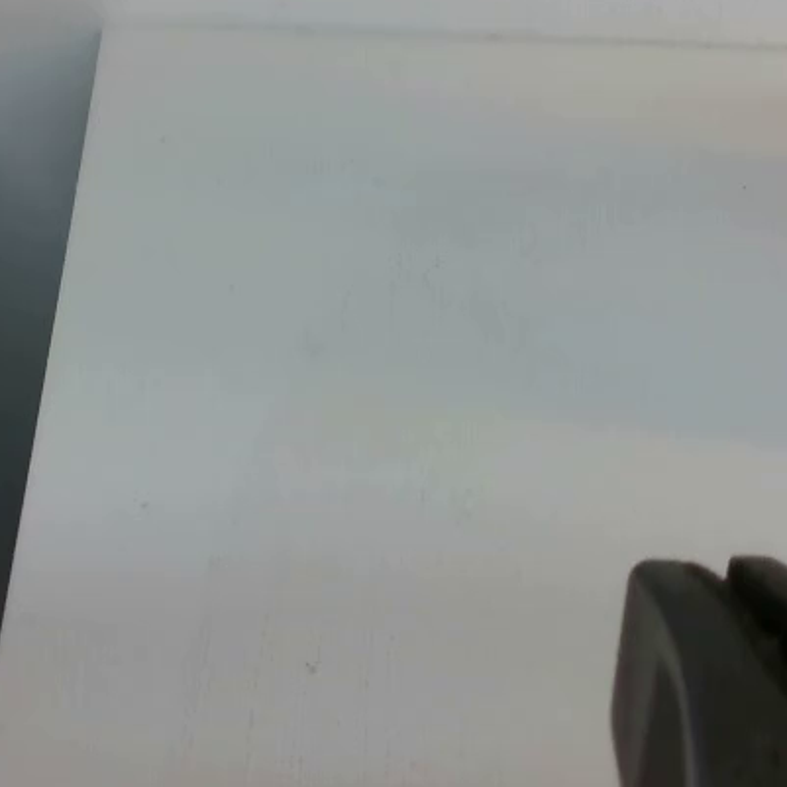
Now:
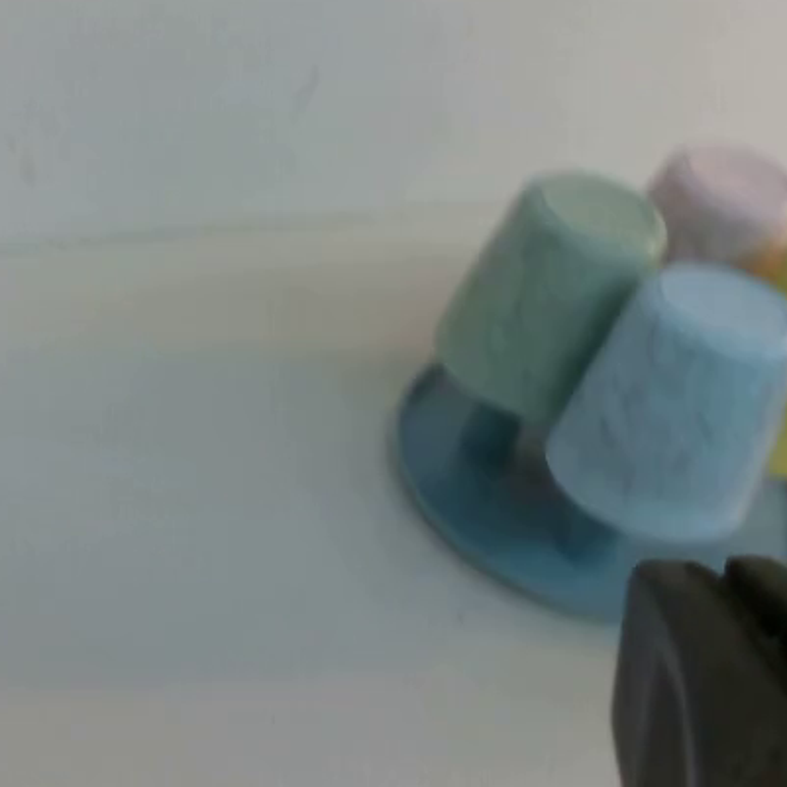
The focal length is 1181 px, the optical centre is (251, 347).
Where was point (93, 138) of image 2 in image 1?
out of view
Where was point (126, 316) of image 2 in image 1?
[674, 101]
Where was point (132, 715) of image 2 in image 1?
[701, 441]
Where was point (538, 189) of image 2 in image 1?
out of view
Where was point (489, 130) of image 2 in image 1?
out of view
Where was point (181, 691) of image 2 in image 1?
[760, 431]
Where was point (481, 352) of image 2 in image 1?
out of view
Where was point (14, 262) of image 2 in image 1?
[548, 44]
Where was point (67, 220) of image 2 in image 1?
[611, 6]
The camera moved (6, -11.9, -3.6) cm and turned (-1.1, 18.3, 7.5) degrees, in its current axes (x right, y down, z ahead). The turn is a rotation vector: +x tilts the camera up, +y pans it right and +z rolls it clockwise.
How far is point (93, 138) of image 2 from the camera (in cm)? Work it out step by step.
Match in image 1: out of view, so can't triangulate
Estimated depth ≈ 60.6 cm
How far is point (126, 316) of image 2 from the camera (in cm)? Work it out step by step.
Match in image 1: (674, 101)
Lens distortion: small
With the camera's turn undone = (674, 101) rotated by (1.1, -18.3, -7.5) degrees = (247, 65)
Parallax in y = 65 - 316 = -251 px
Pixels from centre = 65 - 347 = -282 px
Depth = (focal length * move down - pixels from centre * move ahead) / parallax = (1181 * (-11.9) - (-282) * (-3.6)) / (-251) = (-14053.9 - 1015.2) / (-251) = -15069.1 / (-251) = 60.0 cm
